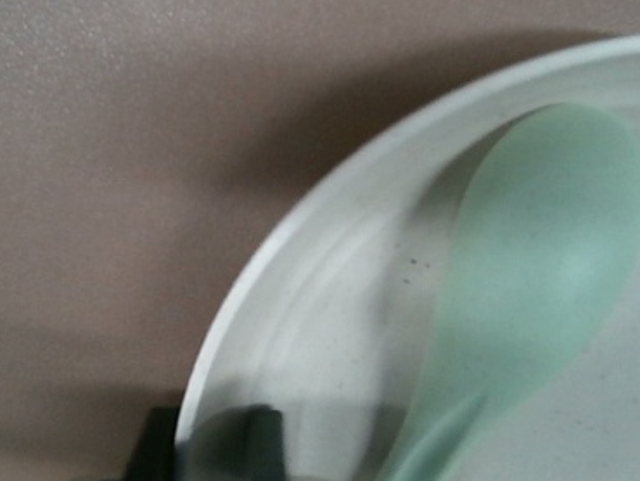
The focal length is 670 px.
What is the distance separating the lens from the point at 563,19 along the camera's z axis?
0.142 m

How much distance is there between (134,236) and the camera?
14.8 cm

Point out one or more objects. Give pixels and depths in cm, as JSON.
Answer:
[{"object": "spoon", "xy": [545, 250], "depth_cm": 13.5}]

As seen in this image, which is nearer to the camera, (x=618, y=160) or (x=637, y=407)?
(x=618, y=160)

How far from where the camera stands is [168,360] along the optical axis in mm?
156

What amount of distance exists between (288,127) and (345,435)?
7.1 cm

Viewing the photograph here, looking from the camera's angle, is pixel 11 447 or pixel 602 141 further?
pixel 11 447

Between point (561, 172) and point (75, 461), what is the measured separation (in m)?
0.129

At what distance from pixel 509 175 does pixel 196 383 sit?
0.245ft

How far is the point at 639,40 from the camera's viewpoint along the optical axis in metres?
0.122

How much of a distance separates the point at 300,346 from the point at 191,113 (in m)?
0.057

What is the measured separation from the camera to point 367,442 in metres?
0.157

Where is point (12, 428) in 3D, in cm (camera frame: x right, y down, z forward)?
(-7.5, 4.6, 15.8)

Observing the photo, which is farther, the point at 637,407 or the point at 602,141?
the point at 637,407

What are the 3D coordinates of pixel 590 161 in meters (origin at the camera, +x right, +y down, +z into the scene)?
(0.052, -0.015, 0.133)

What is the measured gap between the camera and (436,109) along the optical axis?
12.5cm

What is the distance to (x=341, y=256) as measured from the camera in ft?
0.472

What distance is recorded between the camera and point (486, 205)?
13.7 centimetres
